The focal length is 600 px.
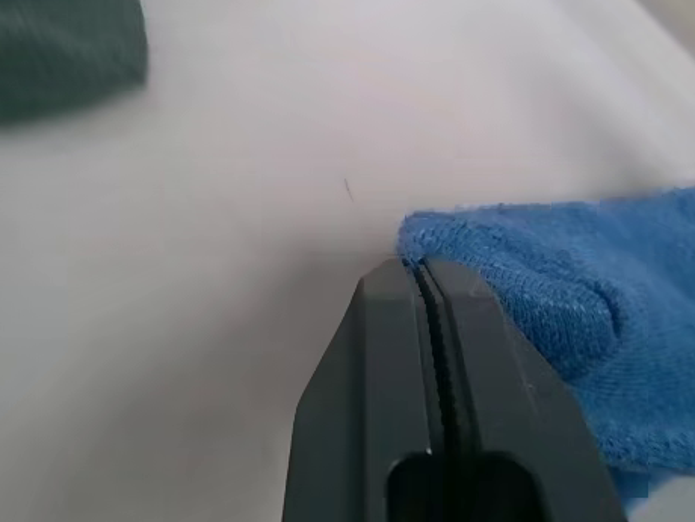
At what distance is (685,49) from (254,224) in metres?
0.316

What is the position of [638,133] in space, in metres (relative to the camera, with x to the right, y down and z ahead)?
(0.115, -0.051, 0.230)

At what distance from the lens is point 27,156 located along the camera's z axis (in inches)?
4.15

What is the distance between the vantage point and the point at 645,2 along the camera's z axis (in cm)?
34.0

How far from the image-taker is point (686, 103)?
11.01 inches

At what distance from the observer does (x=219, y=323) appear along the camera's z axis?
10.6cm

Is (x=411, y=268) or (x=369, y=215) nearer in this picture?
(x=411, y=268)

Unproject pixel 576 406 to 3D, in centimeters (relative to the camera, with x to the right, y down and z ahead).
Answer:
(2.5, 1.6, 6.4)

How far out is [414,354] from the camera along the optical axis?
0.069 m

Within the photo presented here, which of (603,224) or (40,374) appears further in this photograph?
(603,224)

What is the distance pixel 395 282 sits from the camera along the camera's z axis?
8.5 centimetres

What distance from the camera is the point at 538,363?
6.9cm

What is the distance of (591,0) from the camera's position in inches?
11.57

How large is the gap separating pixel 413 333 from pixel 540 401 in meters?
0.017

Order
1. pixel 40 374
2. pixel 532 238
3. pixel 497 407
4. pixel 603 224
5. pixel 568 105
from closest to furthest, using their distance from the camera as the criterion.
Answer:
1. pixel 497 407
2. pixel 40 374
3. pixel 532 238
4. pixel 603 224
5. pixel 568 105

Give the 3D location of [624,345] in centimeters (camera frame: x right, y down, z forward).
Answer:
(5.2, 1.6, 11.0)

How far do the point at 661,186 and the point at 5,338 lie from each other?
21.3 cm

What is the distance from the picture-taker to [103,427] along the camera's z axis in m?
0.089

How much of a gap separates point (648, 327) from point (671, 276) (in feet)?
0.181

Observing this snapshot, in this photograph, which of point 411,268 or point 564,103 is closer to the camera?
point 411,268

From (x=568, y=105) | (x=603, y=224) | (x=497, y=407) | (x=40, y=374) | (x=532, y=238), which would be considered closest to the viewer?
(x=497, y=407)
